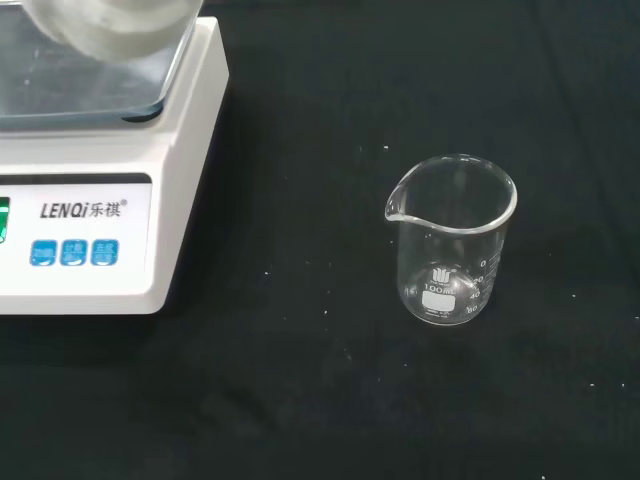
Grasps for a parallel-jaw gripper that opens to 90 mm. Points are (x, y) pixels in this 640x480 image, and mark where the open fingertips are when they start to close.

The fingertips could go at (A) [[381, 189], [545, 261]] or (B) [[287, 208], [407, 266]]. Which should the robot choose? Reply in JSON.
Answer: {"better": "A", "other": "finger_hits_object"}

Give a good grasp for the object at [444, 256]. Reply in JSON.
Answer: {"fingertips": [[366, 219], [529, 245]]}

